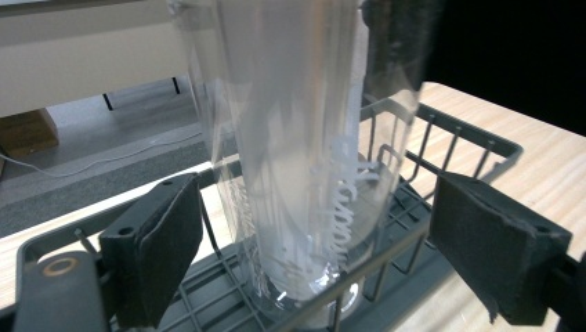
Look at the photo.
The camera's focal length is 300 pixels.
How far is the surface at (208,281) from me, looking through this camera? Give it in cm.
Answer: 19.9 centimeters
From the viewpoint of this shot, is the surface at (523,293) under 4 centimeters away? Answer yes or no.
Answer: No
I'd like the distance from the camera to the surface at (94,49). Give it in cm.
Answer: 119.0 centimeters
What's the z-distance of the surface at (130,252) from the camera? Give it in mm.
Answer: 63 millimeters
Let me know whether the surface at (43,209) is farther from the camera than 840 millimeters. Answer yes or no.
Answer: Yes
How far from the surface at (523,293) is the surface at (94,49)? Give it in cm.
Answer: 149.1 centimeters
